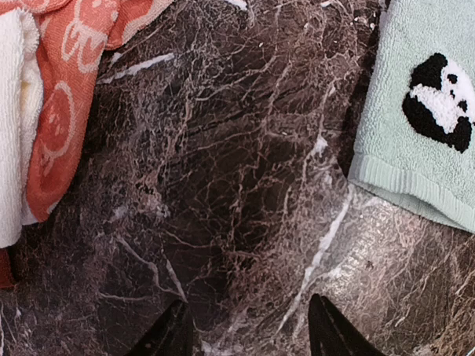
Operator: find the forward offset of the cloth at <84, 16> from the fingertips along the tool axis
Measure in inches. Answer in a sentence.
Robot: The cloth at <84, 16> lies ahead of the gripper tips, along the gripper axis, by 3.3 in.
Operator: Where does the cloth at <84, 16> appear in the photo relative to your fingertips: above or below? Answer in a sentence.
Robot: The cloth at <84, 16> appears above the fingertips in the photo.
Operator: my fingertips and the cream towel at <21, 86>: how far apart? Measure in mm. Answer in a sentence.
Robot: Measured at the fingertips, my distance to the cream towel at <21, 86> is 152 mm.
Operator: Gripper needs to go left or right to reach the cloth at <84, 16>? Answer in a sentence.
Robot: To center on the cloth at <84, 16>, the arm must translate left.
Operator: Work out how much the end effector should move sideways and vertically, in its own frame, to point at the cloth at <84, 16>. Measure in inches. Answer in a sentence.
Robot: In the gripper's frame, pointing the fingers straight at the cloth at <84, 16> calls for a shift of 3.8 in left and 4.7 in up.
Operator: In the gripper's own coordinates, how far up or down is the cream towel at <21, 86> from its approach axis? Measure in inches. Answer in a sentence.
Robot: In gripper coordinates, the vertical correction needed to align with the cream towel at <21, 86> is 3.3 in up.
